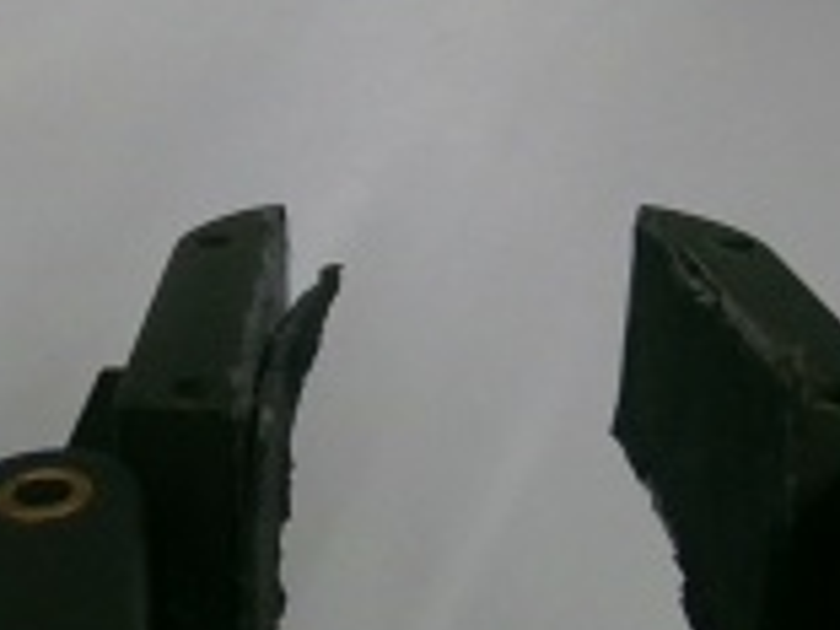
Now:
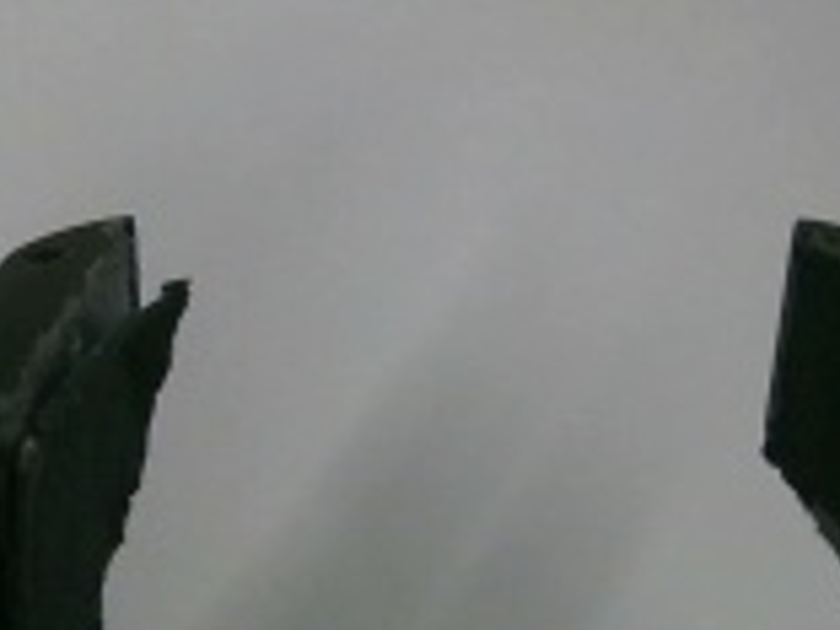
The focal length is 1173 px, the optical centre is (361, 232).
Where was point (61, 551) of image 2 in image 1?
on the gripper
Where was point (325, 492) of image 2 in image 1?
out of view
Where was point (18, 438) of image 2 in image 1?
on the gripper
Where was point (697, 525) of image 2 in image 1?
out of view
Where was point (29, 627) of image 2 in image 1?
on the gripper
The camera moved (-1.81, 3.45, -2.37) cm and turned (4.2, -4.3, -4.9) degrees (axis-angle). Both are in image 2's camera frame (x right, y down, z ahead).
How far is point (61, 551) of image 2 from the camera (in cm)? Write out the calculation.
Same point in image 1: it moves with the camera, so can't triangulate
Depth by eye ≈ 7.7 cm
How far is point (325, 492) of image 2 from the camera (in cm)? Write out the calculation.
Same point in image 1: out of view, so can't triangulate
Depth by eye ≈ 18.5 cm
